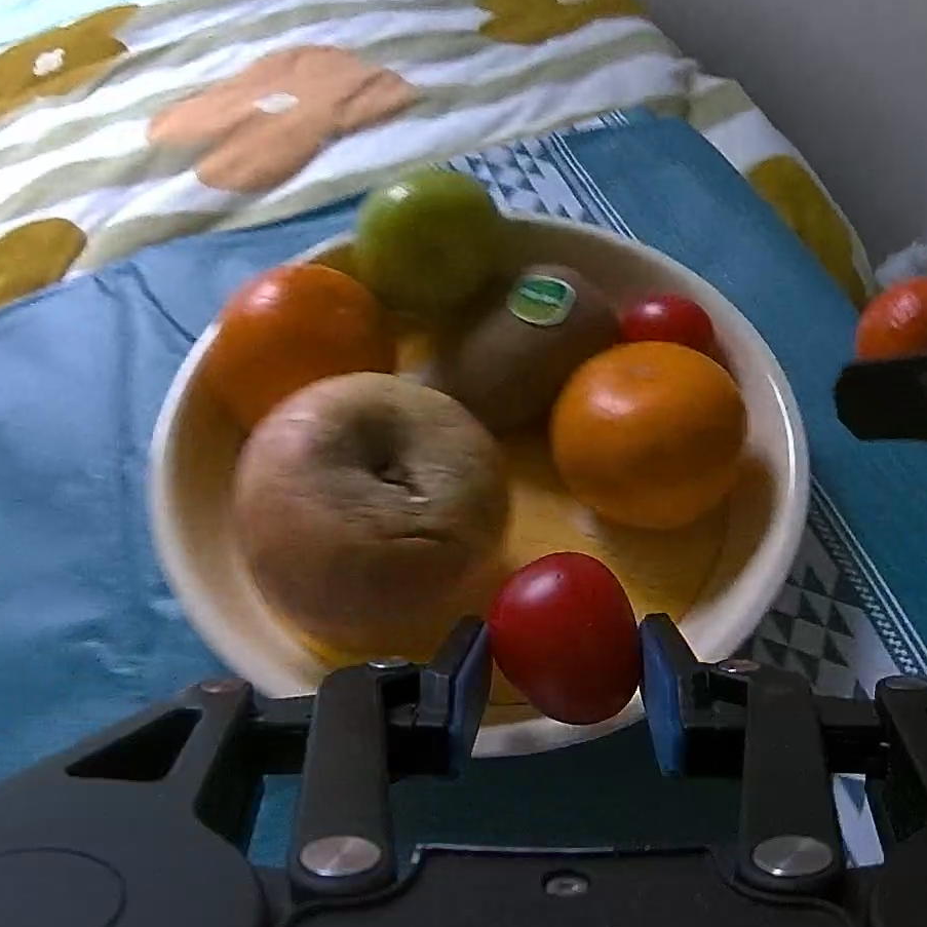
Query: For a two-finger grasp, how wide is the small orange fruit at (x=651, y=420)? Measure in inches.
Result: 2.2
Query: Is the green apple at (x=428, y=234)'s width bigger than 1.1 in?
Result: Yes.
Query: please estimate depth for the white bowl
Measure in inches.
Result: 8.6
